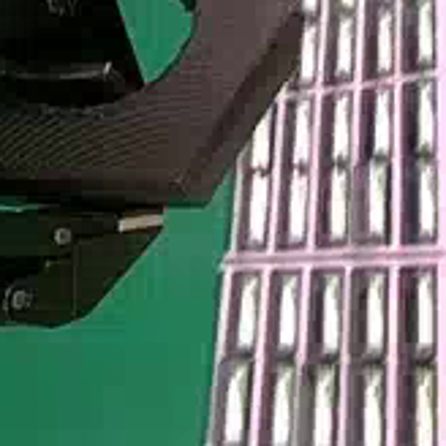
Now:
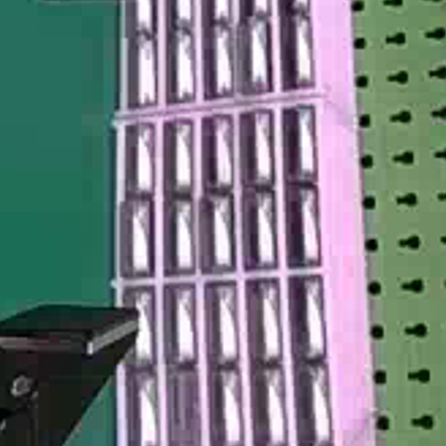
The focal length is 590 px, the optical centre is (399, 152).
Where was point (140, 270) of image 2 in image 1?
[232, 442]
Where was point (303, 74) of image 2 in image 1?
[424, 228]
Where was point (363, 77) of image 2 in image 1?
out of view
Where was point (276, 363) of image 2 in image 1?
out of view
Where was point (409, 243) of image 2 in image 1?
out of view
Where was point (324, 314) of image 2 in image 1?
out of view
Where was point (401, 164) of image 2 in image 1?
out of view
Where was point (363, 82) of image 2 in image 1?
out of view
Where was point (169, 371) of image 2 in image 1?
out of view
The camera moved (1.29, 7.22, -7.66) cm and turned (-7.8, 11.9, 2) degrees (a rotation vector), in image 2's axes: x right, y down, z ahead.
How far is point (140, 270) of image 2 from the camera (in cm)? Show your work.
Match in image 1: (232, 442)
Lens distortion: small
Corrected for the turn = (232, 442) rotated by (7.8, -11.9, -2) degrees = (113, 374)
Parallax in y = 374 − 270 = 104 px
Pixels from centre = 374 − 152 = 222 px
Depth = (focal length × move down − pixels from centre × move ahead) ÷ parallax = (590 × 7.22 − 222 × (-7.66)) ÷ 104 = (4259.8 − (-1700.52)) ÷ 104 = 5960.32 ÷ 104 = 57.3 cm
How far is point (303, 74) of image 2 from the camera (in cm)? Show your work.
Match in image 1: (424, 228)
Lens distortion: small
Corrected for the turn = (424, 228) rotated by (7.8, -11.9, -2) degrees = (302, 149)
Parallax in y = 149 − 74 = 75 px
Pixels from centre = 149 − 152 = -3 px
Depth = (focal length × move down − pixels from centre × move ahead) ÷ parallax = (590 × 7.22 − (-3) × (-7.66)) ÷ 75 = (4259.8 − 22.98) ÷ 75 = 4236.82 ÷ 75 = 56.5 cm
